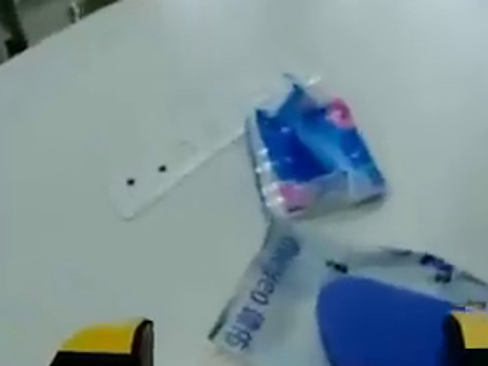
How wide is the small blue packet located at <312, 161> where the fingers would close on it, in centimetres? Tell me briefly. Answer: About 11 cm.
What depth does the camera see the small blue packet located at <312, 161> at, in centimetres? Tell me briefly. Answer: Roughly 31 cm.
